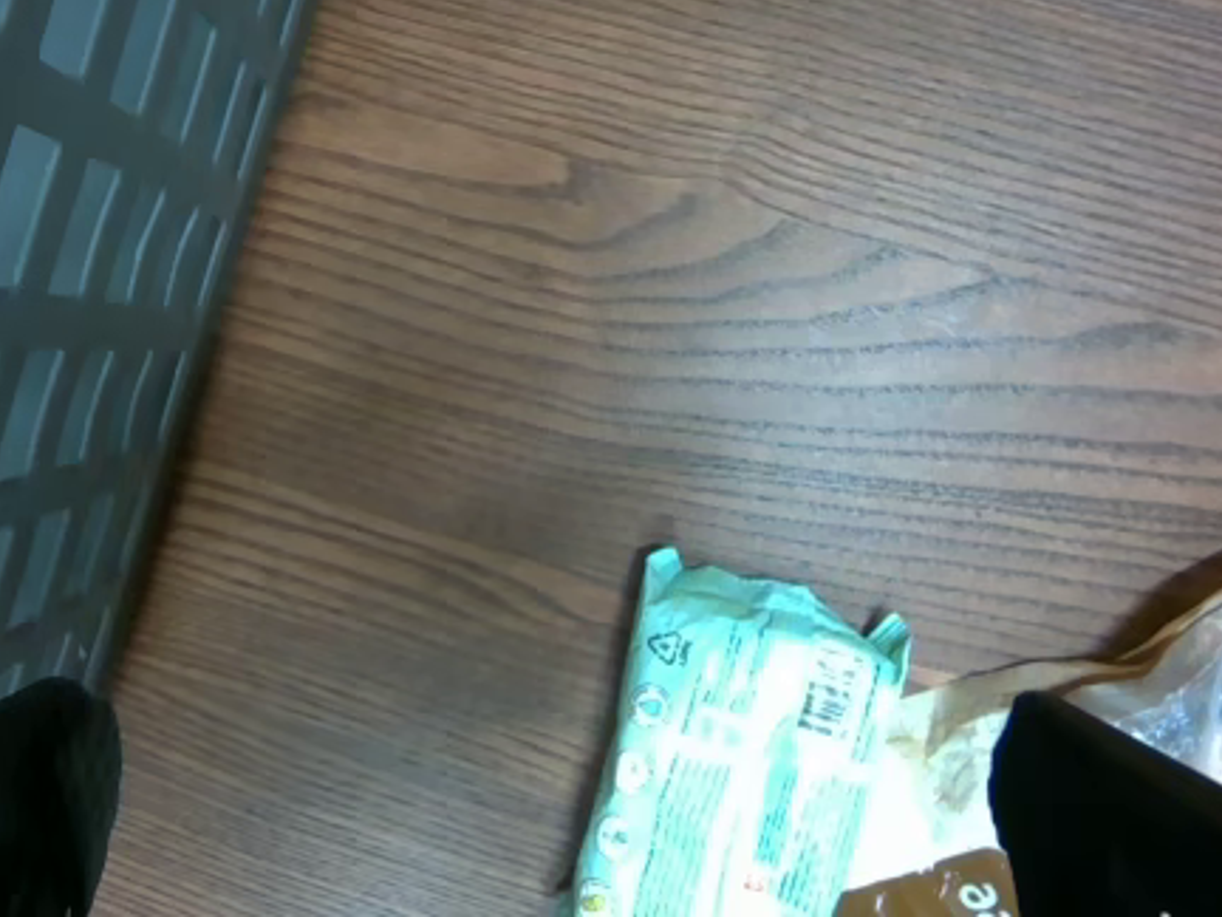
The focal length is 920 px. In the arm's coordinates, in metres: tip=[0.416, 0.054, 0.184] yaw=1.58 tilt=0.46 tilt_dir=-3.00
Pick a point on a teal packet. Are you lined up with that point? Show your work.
Teal packet: pixel (759, 694)
Spot straight below the gripper: (576, 521)
Error right in the image ≈ 0.052 m
Error up in the image ≈ -0.044 m
Image right, in the arm's axes = (cos(yaw), sin(yaw)) = (cos(1.58), sin(1.58)) = (-0.009, 1.000)
Image up, in the arm's axes = (-sin(yaw), cos(yaw)) = (-1.000, -0.009)
Move = error right × image right + error up × image up = 0.052 × (-0.009, 1.000) + (-0.044) × (-1.000, -0.009) = (0.044, 0.052) m
Target = tip + move = (0.416, 0.054) + (0.044, 0.052) = (0.460, 0.106) m
Length of the move = √(0.044² + 0.052²) = 0.068 m
Lined up (within 0.02 m)? 0.068 ≥ 0.02, so no
